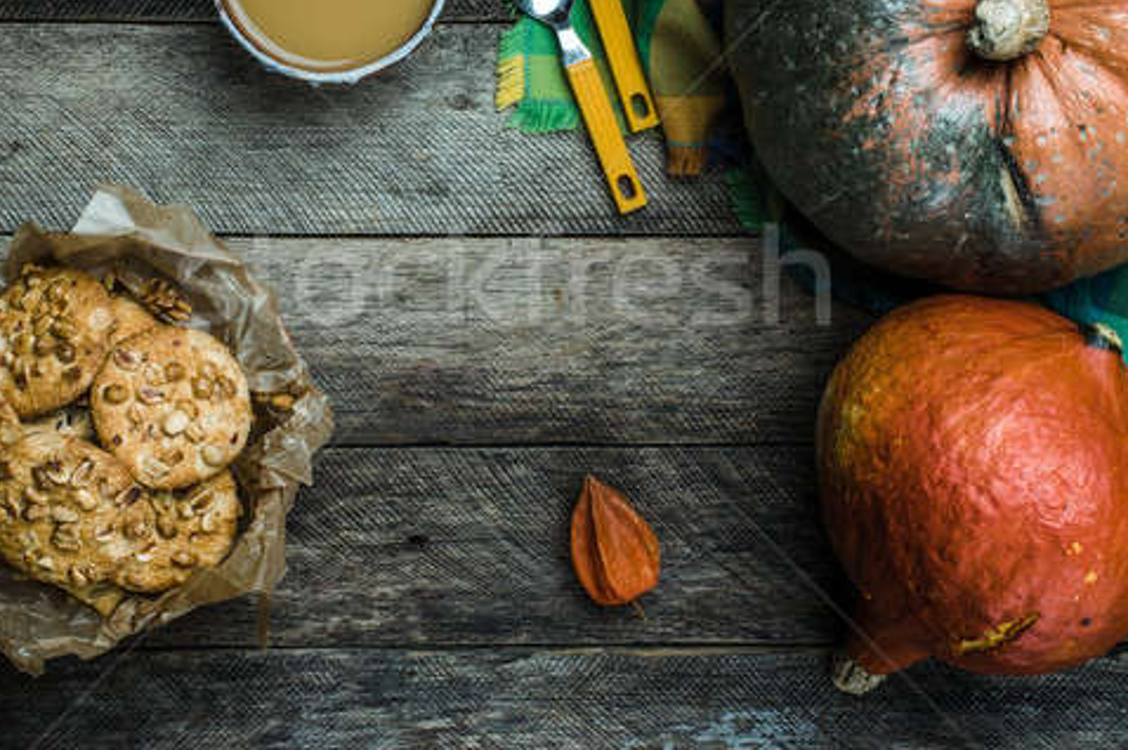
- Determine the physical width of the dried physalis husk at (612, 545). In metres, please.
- I'd say 0.040 metres.
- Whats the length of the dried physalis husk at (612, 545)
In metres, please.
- Approximately 0.061 metres.
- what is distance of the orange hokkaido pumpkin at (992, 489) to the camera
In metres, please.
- 0.545 metres.
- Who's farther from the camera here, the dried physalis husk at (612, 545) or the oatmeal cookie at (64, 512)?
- The dried physalis husk is farther.
